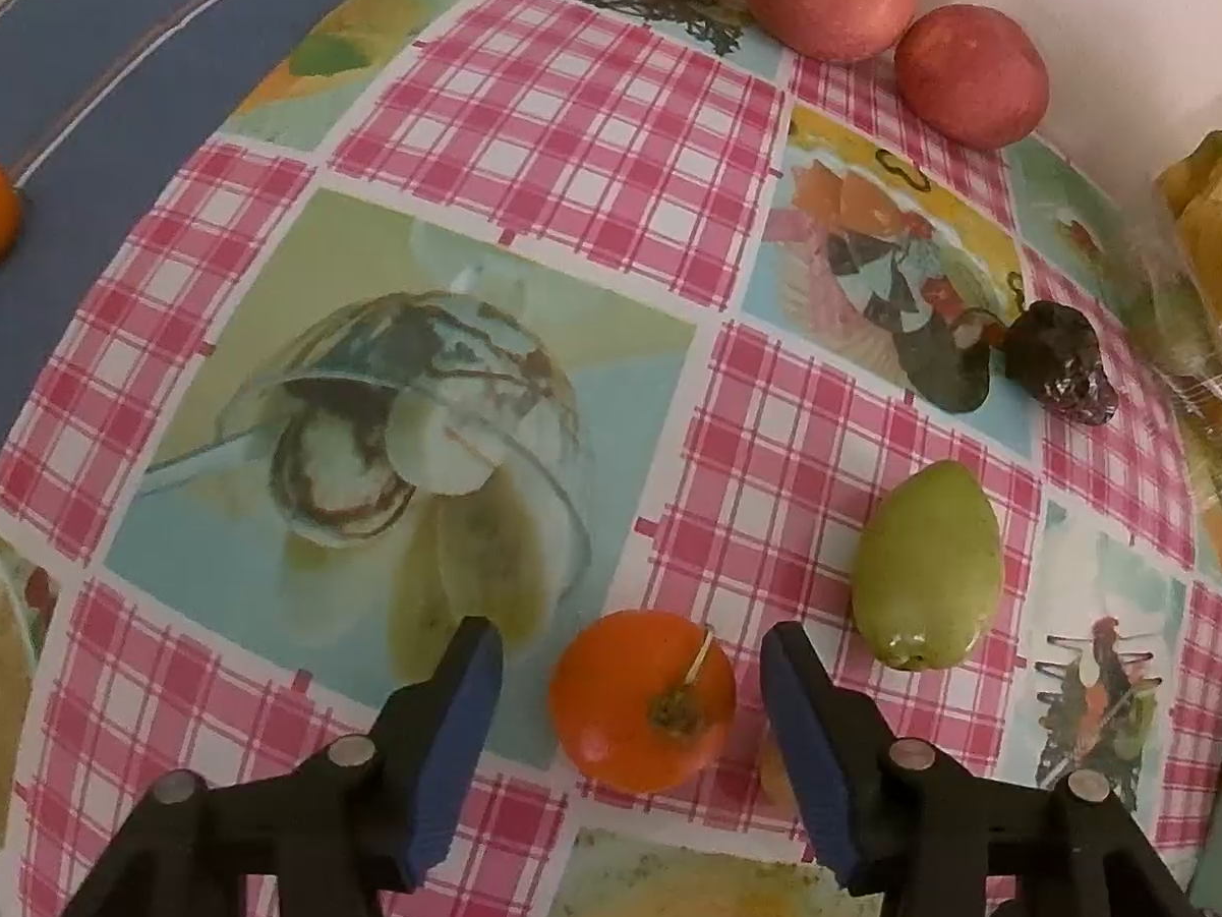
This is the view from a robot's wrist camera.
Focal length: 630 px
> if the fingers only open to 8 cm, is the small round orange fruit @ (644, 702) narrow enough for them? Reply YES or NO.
YES.
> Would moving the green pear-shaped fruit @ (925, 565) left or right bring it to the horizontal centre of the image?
Left.
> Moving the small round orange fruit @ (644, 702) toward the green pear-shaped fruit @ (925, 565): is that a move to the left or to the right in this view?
Right.
